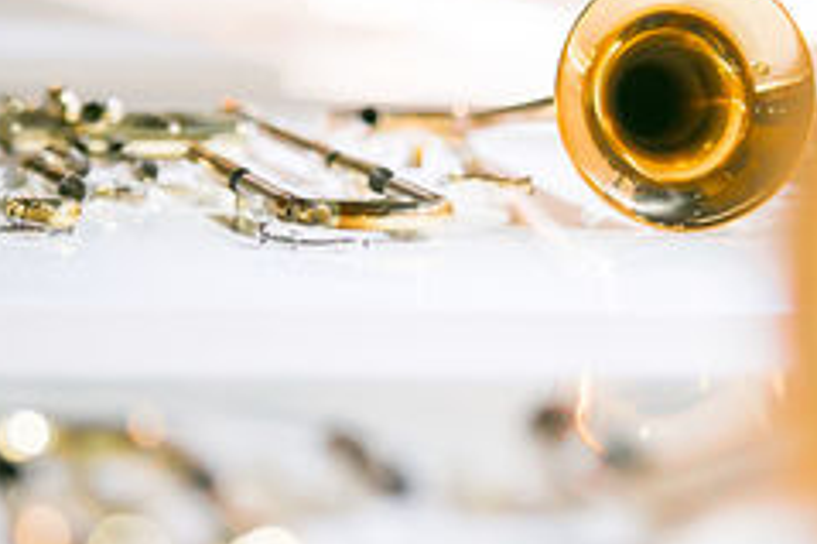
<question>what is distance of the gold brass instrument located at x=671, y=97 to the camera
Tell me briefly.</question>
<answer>Its depth is about 39.2 inches.</answer>
